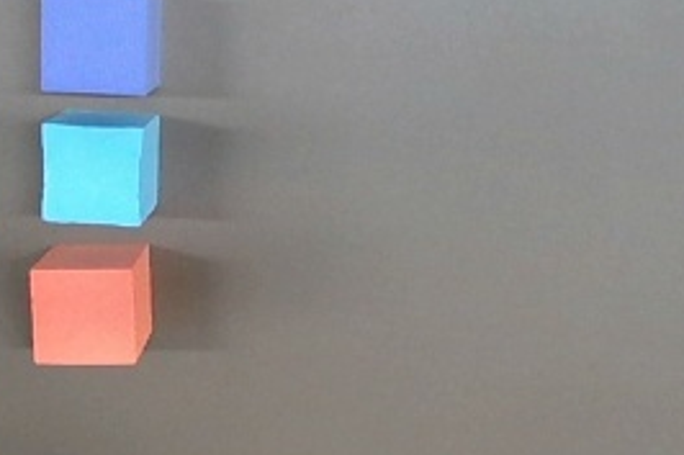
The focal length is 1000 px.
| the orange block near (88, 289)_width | 0.071 m. |
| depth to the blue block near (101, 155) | 0.585 m. |
